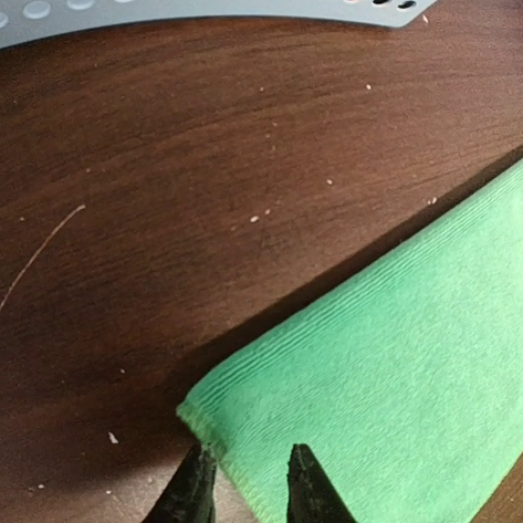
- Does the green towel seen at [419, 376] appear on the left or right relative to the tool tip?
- right
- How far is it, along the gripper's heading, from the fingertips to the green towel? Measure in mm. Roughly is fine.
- about 49 mm
